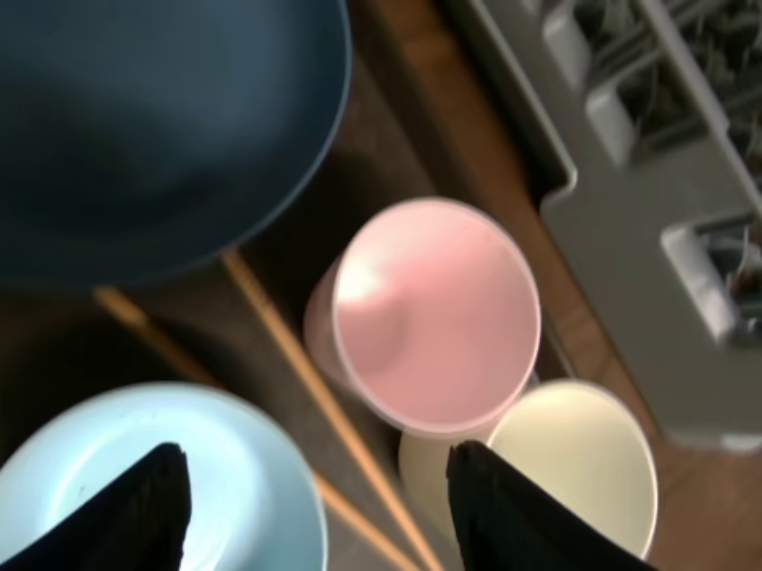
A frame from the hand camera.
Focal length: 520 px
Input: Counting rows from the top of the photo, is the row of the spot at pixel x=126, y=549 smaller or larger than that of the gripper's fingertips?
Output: The row number is larger for the spot at pixel x=126, y=549.
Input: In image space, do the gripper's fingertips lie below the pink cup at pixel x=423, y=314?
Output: Yes.
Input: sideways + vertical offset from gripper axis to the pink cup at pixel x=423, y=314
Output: It's 0.048 meters to the right and 0.040 meters down.
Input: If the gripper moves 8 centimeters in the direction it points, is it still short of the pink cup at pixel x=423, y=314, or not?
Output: yes
